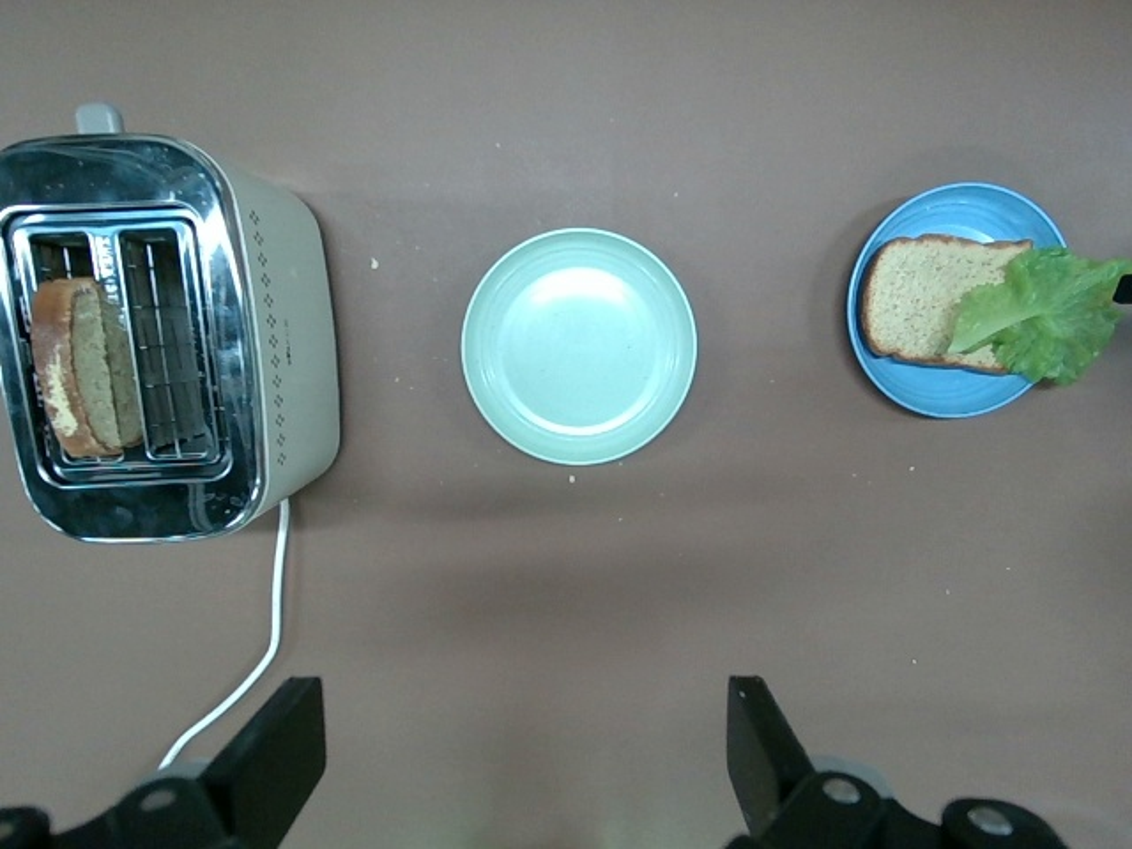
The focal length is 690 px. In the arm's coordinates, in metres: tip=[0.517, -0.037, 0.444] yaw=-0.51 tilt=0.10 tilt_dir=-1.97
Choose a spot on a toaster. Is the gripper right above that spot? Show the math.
Toaster: at (206, 255)
Spot straight below the gripper: (554, 411)
Error right in the image ~ -0.201 m
Error up in the image ~ 0.126 m
Image right, in the arm's axes = (cos(yaw), sin(yaw)) = (cos(-0.51), sin(-0.51)) = (0.873, -0.488)
Image up, in the arm's axes = (-sin(yaw), cos(yaw)) = (0.488, 0.873)
Move = error right * image right + error up * image up = -0.201 * (0.873, -0.488) + 0.126 * (0.488, 0.873) = (-0.114, 0.208) m
Goal = tip + move = (0.517, -0.037) + (-0.114, 0.208) = (0.403, 0.171) m
Distance to move = sqrt((-0.114)**2 + 0.208**2) = 0.237 m
Lined up (within 0.02 m)? 0.237 >= 0.02, so no
